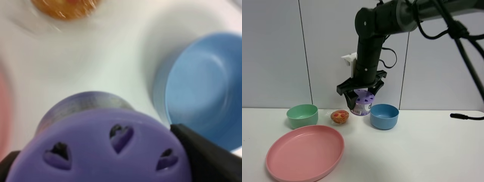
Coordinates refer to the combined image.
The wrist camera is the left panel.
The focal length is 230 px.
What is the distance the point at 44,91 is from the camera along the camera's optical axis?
235 mm

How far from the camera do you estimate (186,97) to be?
0.855ft

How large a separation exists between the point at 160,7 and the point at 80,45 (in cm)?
9.6

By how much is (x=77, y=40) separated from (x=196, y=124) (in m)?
0.162

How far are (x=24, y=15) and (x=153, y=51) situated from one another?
135 mm

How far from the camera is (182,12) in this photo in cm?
25.1

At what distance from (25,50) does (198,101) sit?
0.196 meters

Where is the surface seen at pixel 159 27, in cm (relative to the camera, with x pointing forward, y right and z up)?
(24.7, 4.2, 7.0)

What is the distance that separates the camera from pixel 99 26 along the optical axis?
0.238 meters

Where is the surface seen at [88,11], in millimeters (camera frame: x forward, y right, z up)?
(233, -32, 82)

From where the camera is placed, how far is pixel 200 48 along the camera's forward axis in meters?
0.253

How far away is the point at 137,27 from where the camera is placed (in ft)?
0.799

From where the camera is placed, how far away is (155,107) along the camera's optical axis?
254mm

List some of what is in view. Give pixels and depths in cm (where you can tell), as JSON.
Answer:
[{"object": "blue bowl", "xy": [202, 102], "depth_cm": 26.4}, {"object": "blurred muffin", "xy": [66, 6]}]

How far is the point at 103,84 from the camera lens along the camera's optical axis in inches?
9.57
